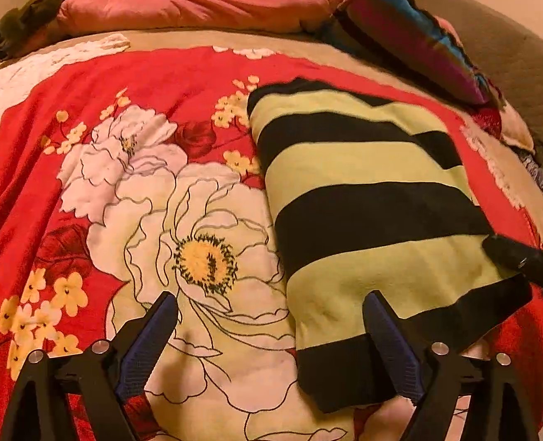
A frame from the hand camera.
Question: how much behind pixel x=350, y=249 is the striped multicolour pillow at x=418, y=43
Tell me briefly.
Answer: Just about 13.3 inches.

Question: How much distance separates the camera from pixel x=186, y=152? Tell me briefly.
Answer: Roughly 8.4 inches.

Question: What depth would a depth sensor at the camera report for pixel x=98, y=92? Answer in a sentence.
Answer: It's roughly 9.6 inches from the lens.

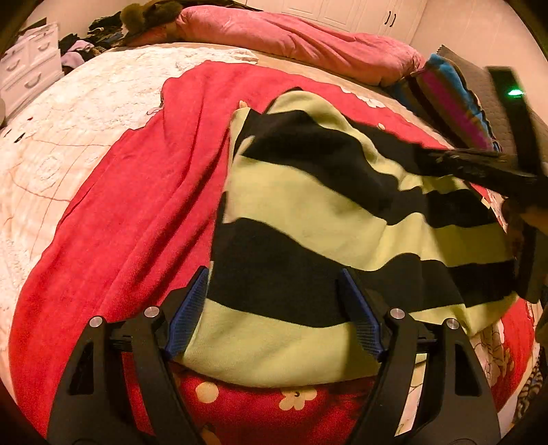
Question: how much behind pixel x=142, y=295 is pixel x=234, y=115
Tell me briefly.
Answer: Just about 3.5 inches.

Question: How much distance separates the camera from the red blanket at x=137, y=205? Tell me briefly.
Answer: Roughly 5.1 inches.

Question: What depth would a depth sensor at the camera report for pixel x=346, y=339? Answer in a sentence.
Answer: It's roughly 3.4 inches from the lens.

